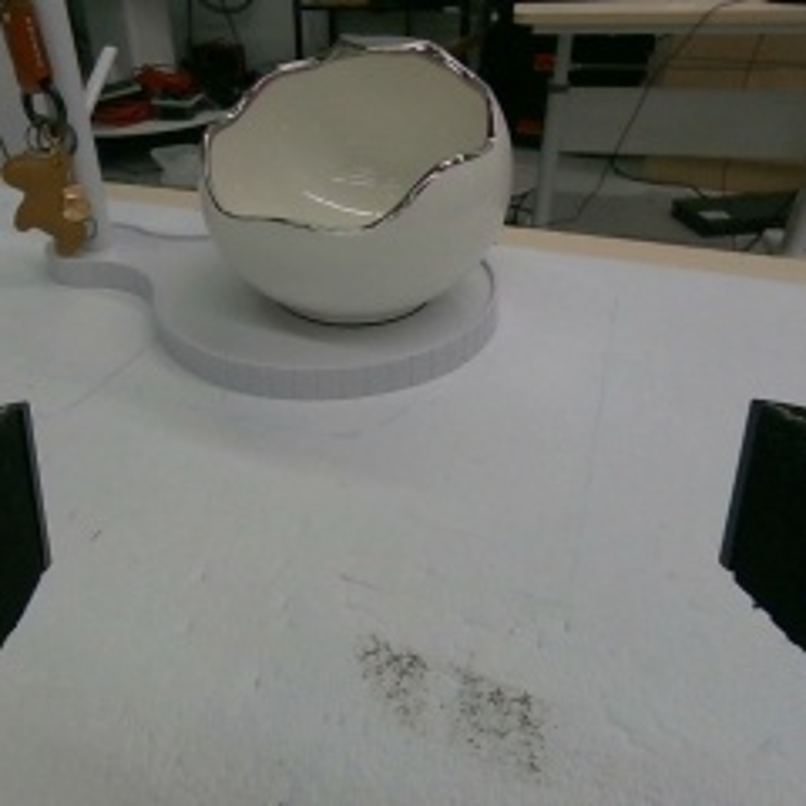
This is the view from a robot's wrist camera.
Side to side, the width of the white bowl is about 126 millimetres.
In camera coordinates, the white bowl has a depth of 356 millimetres.
